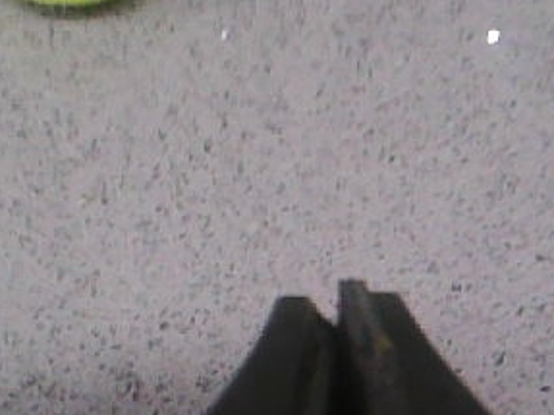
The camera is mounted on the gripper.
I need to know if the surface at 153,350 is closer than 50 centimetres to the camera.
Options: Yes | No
Yes
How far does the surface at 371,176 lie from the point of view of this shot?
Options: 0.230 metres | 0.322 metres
0.322 metres
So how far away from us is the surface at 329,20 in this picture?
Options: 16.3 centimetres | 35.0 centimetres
35.0 centimetres
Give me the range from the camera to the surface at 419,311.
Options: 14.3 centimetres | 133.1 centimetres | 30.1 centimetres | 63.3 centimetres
30.1 centimetres
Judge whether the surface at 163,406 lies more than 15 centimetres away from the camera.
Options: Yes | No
Yes
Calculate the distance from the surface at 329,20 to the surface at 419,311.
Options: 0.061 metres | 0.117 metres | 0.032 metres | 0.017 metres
0.117 metres
